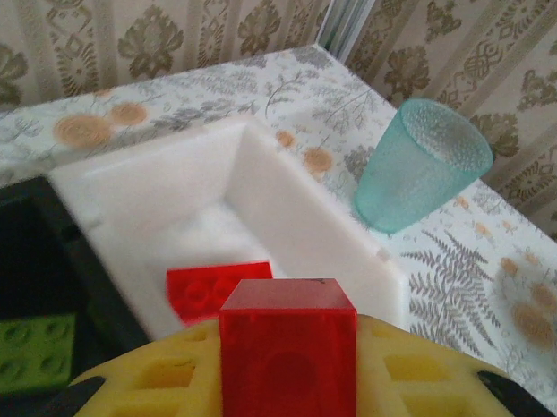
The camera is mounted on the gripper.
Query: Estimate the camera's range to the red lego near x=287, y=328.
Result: 7.6 centimetres
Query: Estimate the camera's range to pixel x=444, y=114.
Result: 26.9 centimetres
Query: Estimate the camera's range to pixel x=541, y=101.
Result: 38.0 centimetres
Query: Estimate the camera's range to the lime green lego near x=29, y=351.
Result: 16.3 centimetres
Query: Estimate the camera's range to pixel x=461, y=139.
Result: 26.1 centimetres
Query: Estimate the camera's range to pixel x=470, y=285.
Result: 30.3 centimetres
